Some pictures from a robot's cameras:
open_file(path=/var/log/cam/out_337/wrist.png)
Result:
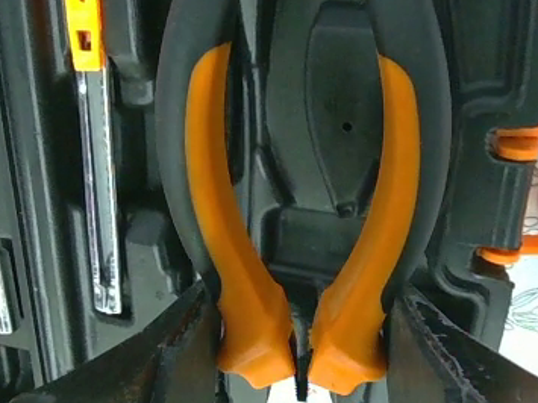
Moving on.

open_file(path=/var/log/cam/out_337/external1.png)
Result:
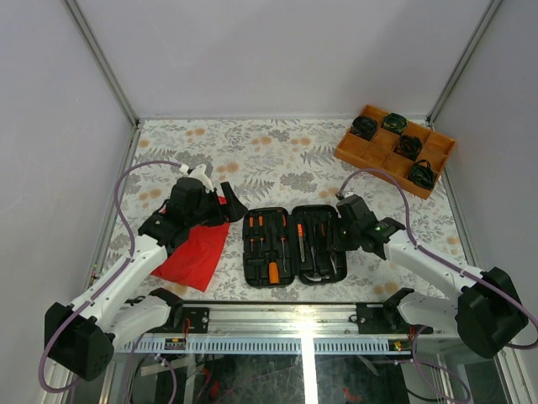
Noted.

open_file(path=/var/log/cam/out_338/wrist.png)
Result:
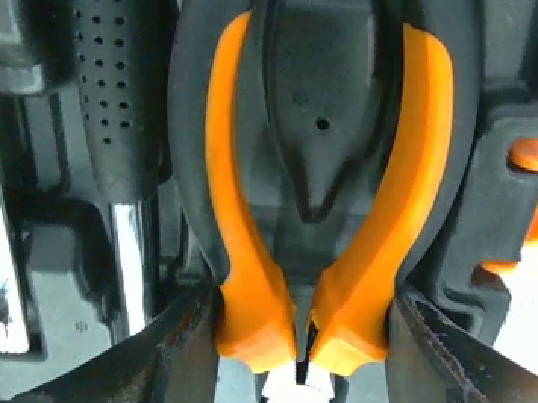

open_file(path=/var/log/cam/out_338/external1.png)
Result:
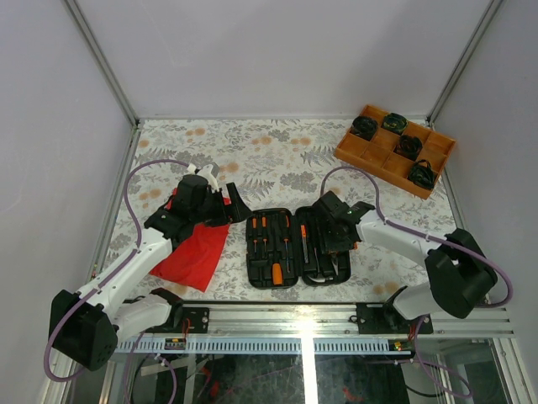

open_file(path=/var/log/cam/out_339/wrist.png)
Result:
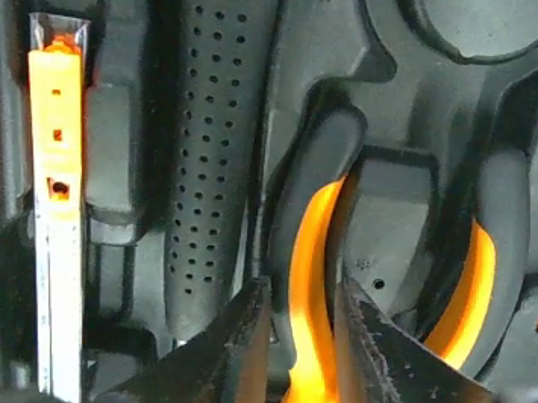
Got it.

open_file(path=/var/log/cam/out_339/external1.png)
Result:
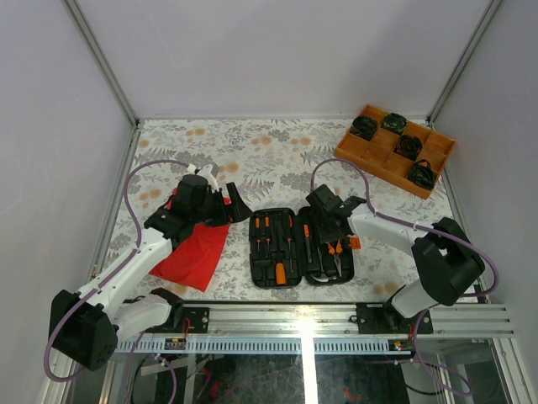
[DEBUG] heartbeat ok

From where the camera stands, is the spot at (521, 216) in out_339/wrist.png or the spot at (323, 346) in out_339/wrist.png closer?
The spot at (521, 216) in out_339/wrist.png
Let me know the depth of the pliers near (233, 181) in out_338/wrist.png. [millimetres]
Approx. 122 millimeters
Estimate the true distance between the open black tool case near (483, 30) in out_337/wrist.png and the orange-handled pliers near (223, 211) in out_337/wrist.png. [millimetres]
Approx. 74 millimeters
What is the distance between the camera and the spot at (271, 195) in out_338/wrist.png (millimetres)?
Approx. 153 millimeters
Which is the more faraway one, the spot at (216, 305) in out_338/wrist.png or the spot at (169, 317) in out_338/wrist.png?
The spot at (216, 305) in out_338/wrist.png
